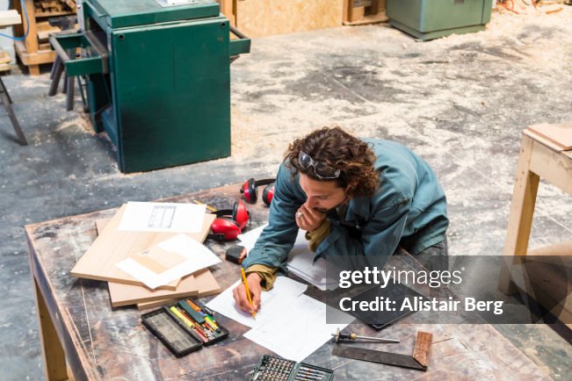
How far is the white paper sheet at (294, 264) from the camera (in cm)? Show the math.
Edge pixels: (239, 237), (327, 281)
Actual span ≈ 26.6 cm
Span in pixels = √((327 − 239)² + (281 − 237)²) = 98 px
Focal length ≈ 780 px
Depth = focal length × actual span / span in pixels = 780 × 26.6 / 98 = 211.7 cm
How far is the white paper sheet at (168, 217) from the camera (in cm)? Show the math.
Edge pixels: (122, 215), (204, 218)
Actual span ≈ 24.1 cm
Span in pixels = √((204 − 122)² + (218 − 215)²) = 82 px
Depth = focal length × actual span / span in pixels = 780 × 24.1 / 82 = 229.2 cm
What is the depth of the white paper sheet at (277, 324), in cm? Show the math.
Edge pixels: (205, 305), (349, 321)
Actual span ≈ 34.9 cm
Span in pixels = √((349 − 205)² + (321 − 305)²) = 145 px
Depth = focal length × actual span / span in pixels = 780 × 34.9 / 145 = 187.7 cm
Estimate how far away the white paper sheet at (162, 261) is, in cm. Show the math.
Edge pixels: (116, 265), (220, 260)
Actual span ≈ 27.6 cm
Span in pixels = √((220 − 116)² + (265 − 260)²) = 104 px
Depth = focal length × actual span / span in pixels = 780 × 27.6 / 104 = 207.0 cm
